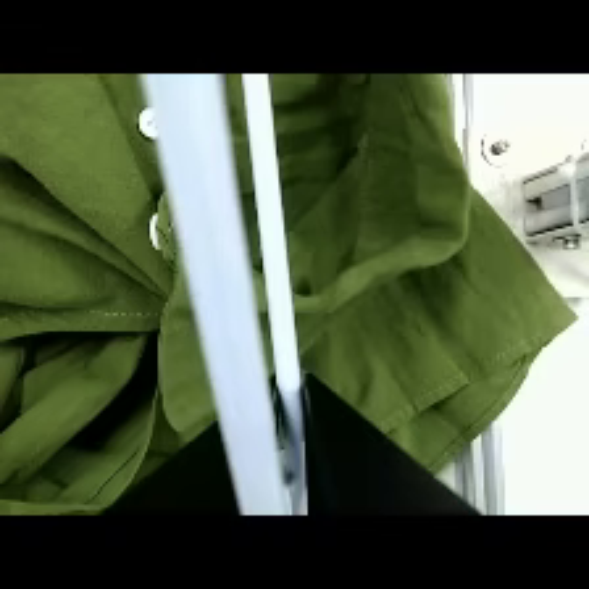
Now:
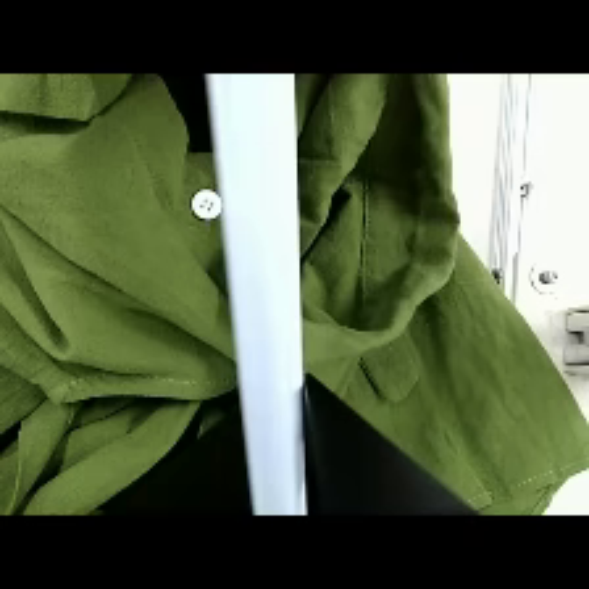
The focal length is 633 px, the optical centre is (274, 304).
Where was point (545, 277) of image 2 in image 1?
[496, 148]
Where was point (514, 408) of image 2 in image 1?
[479, 286]
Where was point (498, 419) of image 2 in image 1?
[465, 299]
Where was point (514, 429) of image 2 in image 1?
[482, 307]
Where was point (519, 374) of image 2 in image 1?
[480, 251]
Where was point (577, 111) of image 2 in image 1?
out of view
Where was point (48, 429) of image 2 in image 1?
out of view
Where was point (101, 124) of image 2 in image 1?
out of view
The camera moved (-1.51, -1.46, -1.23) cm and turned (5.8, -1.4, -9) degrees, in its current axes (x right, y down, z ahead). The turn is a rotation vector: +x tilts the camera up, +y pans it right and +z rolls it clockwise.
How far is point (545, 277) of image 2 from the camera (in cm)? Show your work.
In image 1: (496, 148)
Lens distortion: small
Corrected for the turn = (496, 148) rotated by (-5.8, 1.4, 9) degrees = (526, 250)
Disparity in y = 250 - 277 = -27 px
Pixels from centre = 250 - 304 = -54 px
Depth = (focal length × move down - pixels from centre × move ahead) / disparity = (633 × (-1.46) - (-54) × (-1.23)) / (-27) = (-924.18 - 66.42) / (-27) = -990.6 / (-27) = 36.7 cm
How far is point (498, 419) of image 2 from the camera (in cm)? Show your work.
In image 1: (465, 299)
Lens distortion: small
Corrected for the turn = (465, 299) rotated by (-5.8, 1.4, 9) degrees = (477, 395)
Disparity in y = 395 - 419 = -24 px
Pixels from centre = 395 - 304 = 91 px
Depth = (focal length × move down - pixels from centre × move ahead) / disparity = (633 × (-1.46) - 91 × (-1.23)) / (-24) = (-924.18 - (-111.93)) / (-24) = -812.25 / (-24) = 33.8 cm
